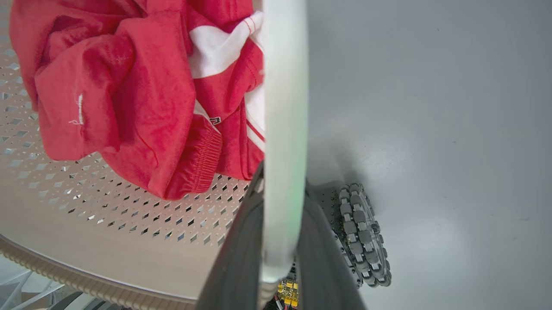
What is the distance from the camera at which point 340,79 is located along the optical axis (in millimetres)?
327

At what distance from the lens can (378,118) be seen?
335 mm

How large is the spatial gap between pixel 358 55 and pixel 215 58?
0.701 ft

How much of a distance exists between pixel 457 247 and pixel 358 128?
31.3cm

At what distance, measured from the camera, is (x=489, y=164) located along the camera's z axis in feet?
1.045

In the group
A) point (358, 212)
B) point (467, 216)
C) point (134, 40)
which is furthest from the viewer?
point (467, 216)

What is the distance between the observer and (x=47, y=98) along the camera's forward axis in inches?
7.03

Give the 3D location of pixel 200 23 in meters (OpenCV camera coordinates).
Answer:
(-0.068, -0.119, 0.195)

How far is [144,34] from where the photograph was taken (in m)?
0.187

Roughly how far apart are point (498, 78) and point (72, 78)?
48.3cm

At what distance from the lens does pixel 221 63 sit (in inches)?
7.95

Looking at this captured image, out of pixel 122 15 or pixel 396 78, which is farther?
pixel 396 78

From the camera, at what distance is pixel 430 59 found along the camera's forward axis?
0.285 meters

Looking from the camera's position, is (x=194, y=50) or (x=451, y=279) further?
(x=451, y=279)

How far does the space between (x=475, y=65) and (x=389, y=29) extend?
0.125 m

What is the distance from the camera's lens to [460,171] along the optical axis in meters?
0.334

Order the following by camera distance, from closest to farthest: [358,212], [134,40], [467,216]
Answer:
[134,40]
[358,212]
[467,216]

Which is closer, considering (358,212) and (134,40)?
(134,40)

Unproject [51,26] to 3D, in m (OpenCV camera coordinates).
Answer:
(-0.219, -0.124, 0.196)

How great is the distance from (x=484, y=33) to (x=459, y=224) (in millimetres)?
313

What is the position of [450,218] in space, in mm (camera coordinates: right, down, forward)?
(317, 119, 372)

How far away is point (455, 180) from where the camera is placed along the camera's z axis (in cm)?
34.1

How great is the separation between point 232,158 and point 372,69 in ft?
0.789
